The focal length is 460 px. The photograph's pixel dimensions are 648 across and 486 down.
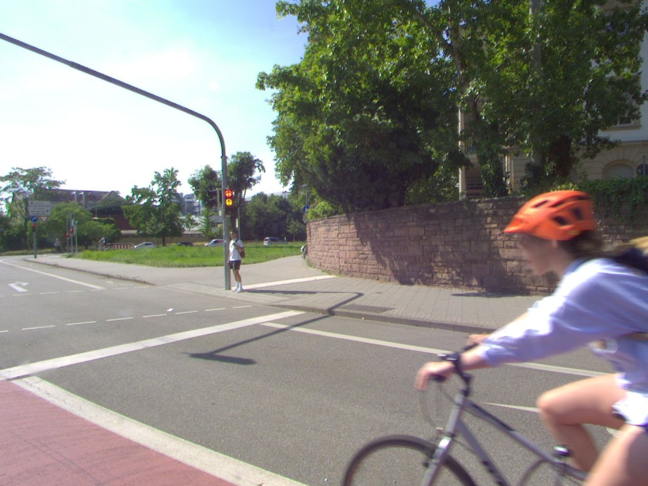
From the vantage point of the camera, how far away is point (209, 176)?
2167 inches

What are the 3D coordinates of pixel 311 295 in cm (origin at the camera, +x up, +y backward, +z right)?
(-141, -1303, -33)

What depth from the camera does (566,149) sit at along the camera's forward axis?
15.5 meters

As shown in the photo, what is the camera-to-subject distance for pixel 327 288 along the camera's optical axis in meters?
14.3

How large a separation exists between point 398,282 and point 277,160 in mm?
30952

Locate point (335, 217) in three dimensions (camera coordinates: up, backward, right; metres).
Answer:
(1.01, -18.87, 0.48)

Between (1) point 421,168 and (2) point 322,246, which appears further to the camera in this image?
(2) point 322,246

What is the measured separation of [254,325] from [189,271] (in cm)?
1439

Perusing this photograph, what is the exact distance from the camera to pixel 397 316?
909cm

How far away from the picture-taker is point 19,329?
870 centimetres

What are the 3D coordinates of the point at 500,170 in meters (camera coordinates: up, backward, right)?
(1.91, -12.25, 4.81)

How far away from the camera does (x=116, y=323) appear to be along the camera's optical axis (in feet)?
30.4

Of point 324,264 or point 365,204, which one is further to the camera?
point 324,264

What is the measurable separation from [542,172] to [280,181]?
29482 millimetres

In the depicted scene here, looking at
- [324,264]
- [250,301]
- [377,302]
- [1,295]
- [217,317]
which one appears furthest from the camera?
[324,264]

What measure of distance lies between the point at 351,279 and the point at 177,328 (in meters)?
8.78

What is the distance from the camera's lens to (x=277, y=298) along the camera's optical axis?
503 inches

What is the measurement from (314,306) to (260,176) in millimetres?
44685

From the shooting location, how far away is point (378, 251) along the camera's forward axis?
15.6 metres

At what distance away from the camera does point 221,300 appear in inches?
499

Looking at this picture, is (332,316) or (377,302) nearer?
(332,316)

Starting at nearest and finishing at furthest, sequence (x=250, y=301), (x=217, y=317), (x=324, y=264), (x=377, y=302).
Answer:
1. (x=217, y=317)
2. (x=377, y=302)
3. (x=250, y=301)
4. (x=324, y=264)

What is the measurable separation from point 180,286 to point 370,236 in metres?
6.92
